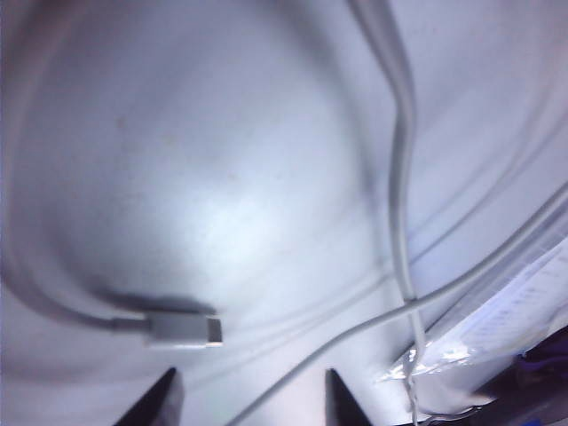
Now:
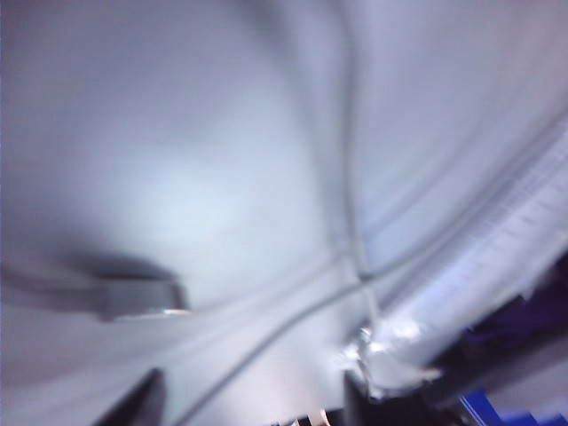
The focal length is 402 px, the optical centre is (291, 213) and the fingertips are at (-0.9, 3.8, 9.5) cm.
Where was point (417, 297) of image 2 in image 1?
[464, 319]
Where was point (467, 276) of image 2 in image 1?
[516, 299]
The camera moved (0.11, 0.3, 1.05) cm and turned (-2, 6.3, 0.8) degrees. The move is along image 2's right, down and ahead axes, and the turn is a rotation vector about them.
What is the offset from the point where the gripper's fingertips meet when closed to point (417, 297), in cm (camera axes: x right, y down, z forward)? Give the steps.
Match in image 1: (464, 319)
Lens distortion: small
With the camera's turn undone = (464, 319) rotated by (2, -6.3, -0.8) degrees = (414, 298)
Shift in x = 414 - 417 = -3 px, too small to triangulate
Estimated depth: about 21.0 cm
Right of the camera = (x - centre x) * depth / focal length = (417 - 291) * 21.0 / 402 = 6.6 cm
Down from the camera = (y - centre y) * depth / focal length = (297 - 213) * 21.0 / 402 = 4.4 cm
Offset = (right, down, depth) - fingertips = (6.6, 4.4, 21.0) - (-0.9, 3.8, 9.5) = (7.5, 0.6, 11.5) cm
Between the fingers? no
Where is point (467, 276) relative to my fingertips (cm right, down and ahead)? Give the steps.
Match in image 1: (516, 299)
Lens distortion: small
With the camera's turn undone = (516, 299) rotated by (2, -6.3, -0.8) degrees = (461, 278)
Shift in x = 461 - 467 = -6 px, too small to triangulate
Estimated depth: about 22.1 cm
Right of the camera = (x - centre x) * depth / focal length = (467 - 291) * 22.1 / 402 = 9.7 cm
Down from the camera = (y - centre y) * depth / focal length = (276 - 213) * 22.1 / 402 = 3.5 cm
Offset = (right, down, depth) - fingertips = (9.7, 3.5, 22.1) - (-0.9, 3.8, 9.5) = (10.6, -0.3, 12.6) cm
Between the fingers? no
